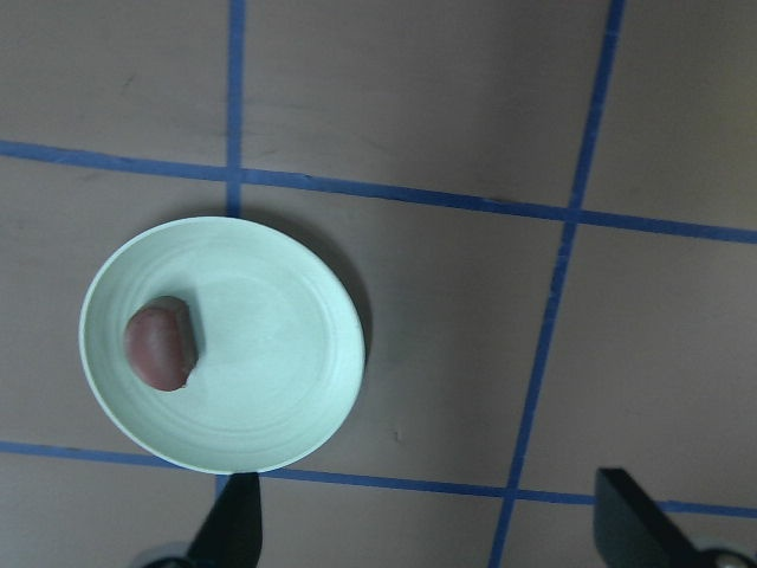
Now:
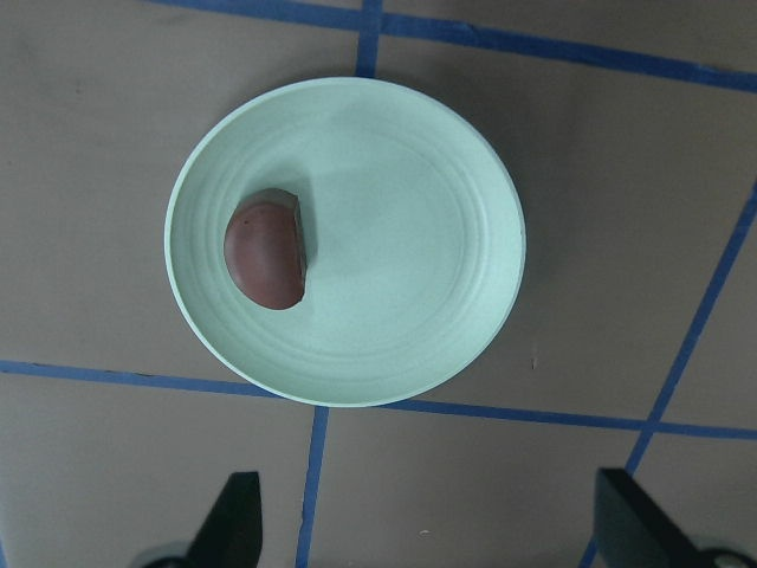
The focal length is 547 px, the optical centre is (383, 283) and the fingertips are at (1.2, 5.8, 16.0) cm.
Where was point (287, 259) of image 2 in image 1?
[171, 350]
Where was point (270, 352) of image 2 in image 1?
[171, 428]
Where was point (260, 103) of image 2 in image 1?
[147, 235]
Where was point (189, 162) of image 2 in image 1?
[96, 278]
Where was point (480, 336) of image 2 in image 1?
[340, 411]
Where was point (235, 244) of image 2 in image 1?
[131, 339]
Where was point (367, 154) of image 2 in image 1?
[239, 269]
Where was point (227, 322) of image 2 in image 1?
[135, 403]
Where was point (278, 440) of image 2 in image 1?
[187, 508]
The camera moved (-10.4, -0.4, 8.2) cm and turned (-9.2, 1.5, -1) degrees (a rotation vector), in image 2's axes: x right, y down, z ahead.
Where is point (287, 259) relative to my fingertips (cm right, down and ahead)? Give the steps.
Same point in image 1: (171, 350)
Lens distortion: small
Without the rotation = (171, 350) rotated by (9.2, -1.5, 1) degrees = (155, 258)
Parallax in x = 155 − 287 = -132 px
Pixels from centre = 155 − 383 = -228 px
Depth = (focal length × move right − pixels from centre × move ahead) / parallax = (547 × (-10.4) − (-228) × 8.2) / (-132) = (-5688.8 − (-1869.6)) / (-132) = -3819.2 / (-132) = 28.9 cm
Right of the camera = (x − centre x) × depth / focal length = (287 − 383) × 28.9 / 547 = -5.1 cm
Down from the camera = (y − centre y) × depth / focal length = (259 − 283) × 28.9 / 547 = -1.3 cm
From the fingertips = (right, down, depth) − fingertips = (-5.1, -1.3, 28.9) − (1.2, 5.8, 16.0) = (-6.3, -7.1, 12.9) cm
Between the fingers? no
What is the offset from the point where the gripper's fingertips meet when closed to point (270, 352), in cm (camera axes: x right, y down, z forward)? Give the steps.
Same point in image 1: (171, 428)
Lens distortion: small
Without the rotation = (171, 428) rotated by (9.2, -1.5, 1) degrees = (159, 334)
Parallax in x = 159 − 270 = -111 px
Pixels from centre = 159 − 383 = -224 px
Depth = (focal length × move right − pixels from centre × move ahead) / parallax = (547 × (-10.4) − (-224) × 8.2) / (-111) = (-5688.8 − (-1836.8)) / (-111) = -3852 / (-111) = 34.7 cm
Right of the camera = (x − centre x) × depth / focal length = (270 − 383) × 34.7 / 547 = -7.2 cm
Down from the camera = (y − centre y) × depth / focal length = (352 − 283) × 34.7 / 547 = 4.4 cm
From the fingertips = (right, down, depth) − fingertips = (-7.2, 4.4, 34.7) − (1.2, 5.8, 16.0) = (-8.4, -1.4, 18.7) cm
Between the fingers? no
